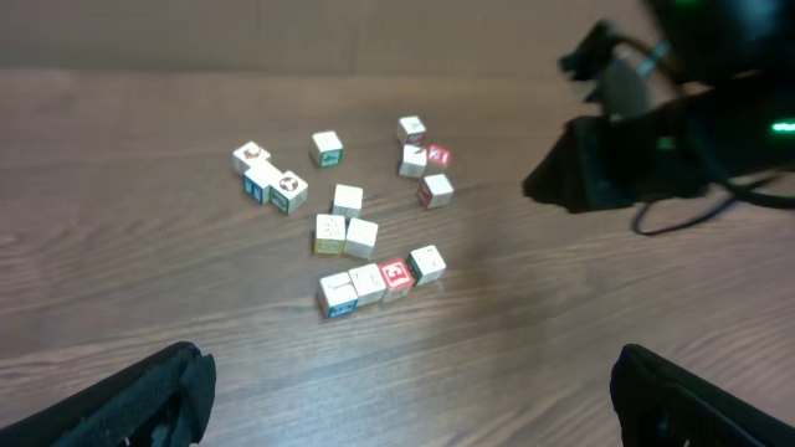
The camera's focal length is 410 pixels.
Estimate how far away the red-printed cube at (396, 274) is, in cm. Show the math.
Actual size ≈ 3.8 cm
Endpoints: (394, 260), (400, 296)
Apparent size = sqrt((400 - 394)^2 + (296 - 260)^2) = 36 px
Distance = focal length * actual size / apparent size = 410 * 3.8 / 36 = 43.3 cm
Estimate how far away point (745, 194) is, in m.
0.23
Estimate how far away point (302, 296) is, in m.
0.41
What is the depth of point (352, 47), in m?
0.62
